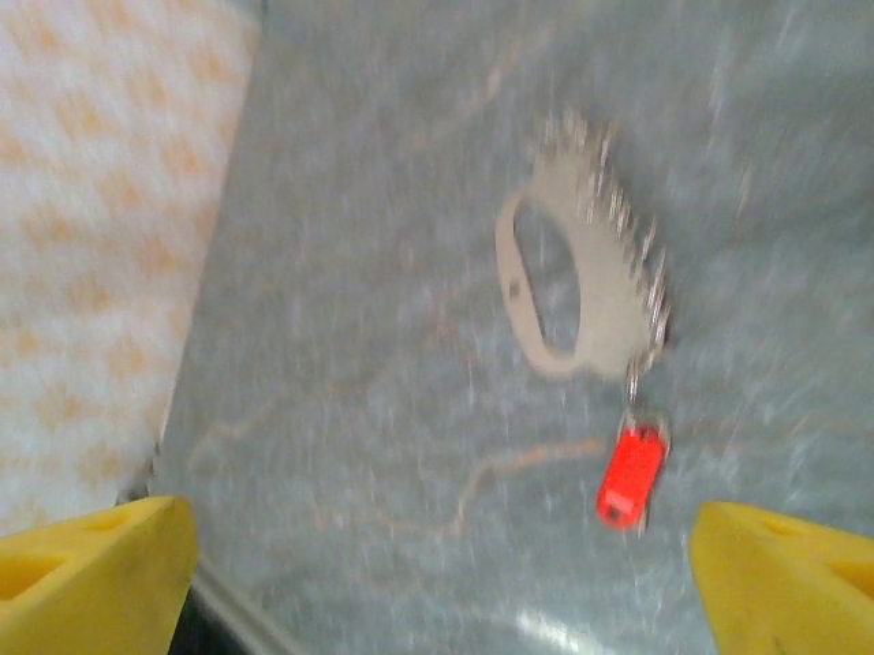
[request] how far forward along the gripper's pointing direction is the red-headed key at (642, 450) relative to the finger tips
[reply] Approximately 12.4 cm
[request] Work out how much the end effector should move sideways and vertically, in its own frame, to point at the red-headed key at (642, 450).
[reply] 9.1 cm right, 8.6 cm down
